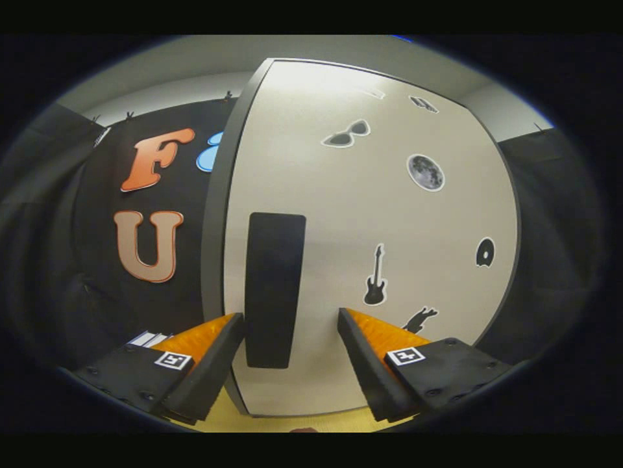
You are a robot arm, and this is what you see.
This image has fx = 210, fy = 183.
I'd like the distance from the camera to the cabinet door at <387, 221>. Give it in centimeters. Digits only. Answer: 17.9
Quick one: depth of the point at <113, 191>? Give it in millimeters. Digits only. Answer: 549
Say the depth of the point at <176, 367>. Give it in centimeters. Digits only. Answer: 5.8
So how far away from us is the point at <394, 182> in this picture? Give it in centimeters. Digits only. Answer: 18.3
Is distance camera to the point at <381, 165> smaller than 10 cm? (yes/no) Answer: No.
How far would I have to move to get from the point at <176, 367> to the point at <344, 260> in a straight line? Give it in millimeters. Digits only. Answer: 145
